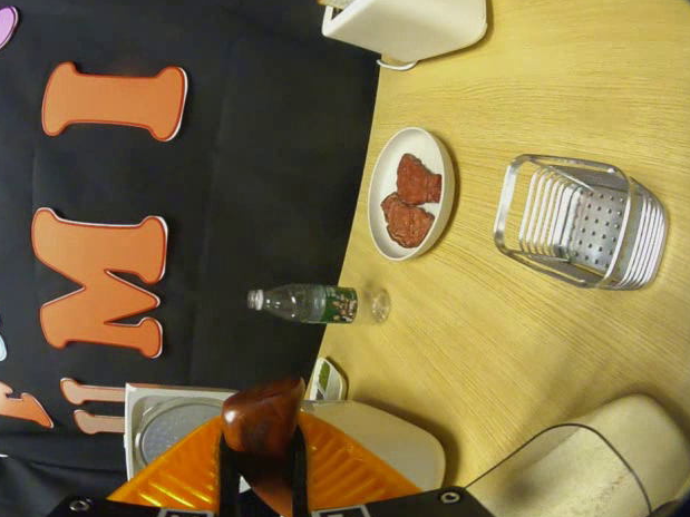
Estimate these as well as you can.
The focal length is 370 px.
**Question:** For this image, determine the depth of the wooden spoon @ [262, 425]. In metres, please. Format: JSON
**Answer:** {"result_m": 0.096}

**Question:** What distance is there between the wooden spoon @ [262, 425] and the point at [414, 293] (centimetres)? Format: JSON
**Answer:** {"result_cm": 43.2}

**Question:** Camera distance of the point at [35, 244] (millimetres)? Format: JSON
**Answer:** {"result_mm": 508}

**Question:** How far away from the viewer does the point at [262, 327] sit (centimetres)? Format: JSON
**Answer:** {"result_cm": 75.1}

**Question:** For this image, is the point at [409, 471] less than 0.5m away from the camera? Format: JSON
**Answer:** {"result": true}

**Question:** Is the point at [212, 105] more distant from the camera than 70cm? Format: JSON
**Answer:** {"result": false}

